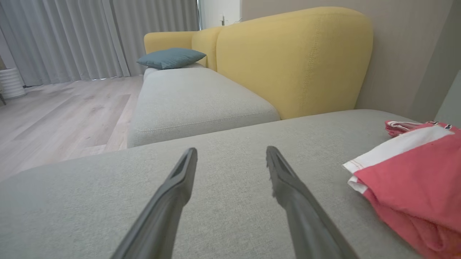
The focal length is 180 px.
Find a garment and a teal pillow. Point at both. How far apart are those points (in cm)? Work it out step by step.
Garment: pixel (405, 178), depth ≈ 19.2 cm
Teal pillow: pixel (173, 58), depth ≈ 151.6 cm
Offset across the image ≈ 101.0 cm
Depth offset = 151.6 - 19.2 = 132.4 cm
Straight-line distance = sqrt(offset across the image^2 + depth offset^2) = sqrt(101.0^2 + 132.4^2) = 166.5 cm
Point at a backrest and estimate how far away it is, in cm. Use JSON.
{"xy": [293, 54], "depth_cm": 62.0}
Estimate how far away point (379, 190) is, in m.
0.190
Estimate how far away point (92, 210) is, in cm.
23.6
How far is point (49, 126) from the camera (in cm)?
136.6
